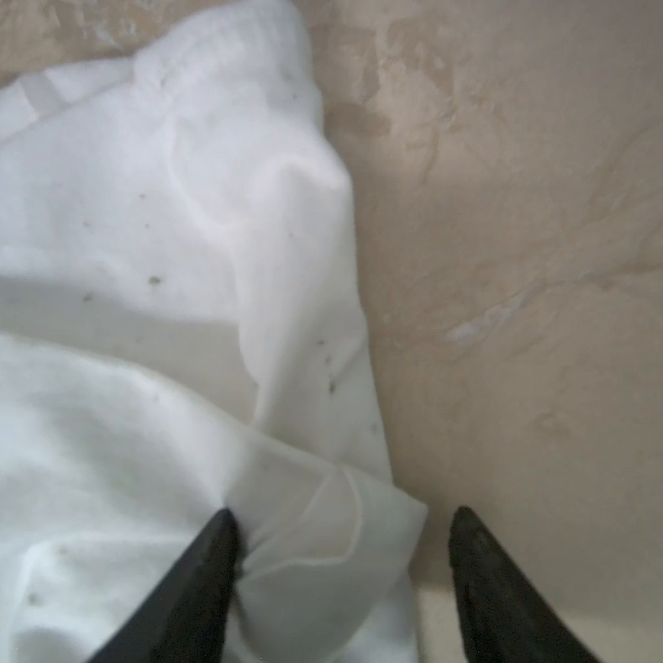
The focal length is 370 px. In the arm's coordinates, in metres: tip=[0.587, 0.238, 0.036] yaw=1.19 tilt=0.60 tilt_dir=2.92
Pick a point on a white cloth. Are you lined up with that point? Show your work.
White cloth: at (99, 369)
Spot straight below the gripper: (345, 525)
Error right in the image ≈ -0.059 m
Error up in the image ≈ 0.040 m
Image right, in the arm's axes = (cos(yaw), sin(yaw)) = (cos(1.19), sin(1.19)) = (0.372, 0.928)
Image up, in the arm's axes = (-sin(yaw), cos(yaw)) = (-0.928, 0.372)
Move = error right × image right + error up × image up = -0.059 × (0.372, 0.928) + 0.040 × (-0.928, 0.372) = (-0.059, -0.040) m
Goal = tip + move = (0.587, 0.238) + (-0.059, -0.040) = (0.528, 0.198) m
Distance to move = √((-0.059)² + (-0.040)²) = 0.071 m
Lined up (within 0.02 m)? 0.071 ≥ 0.02, so no
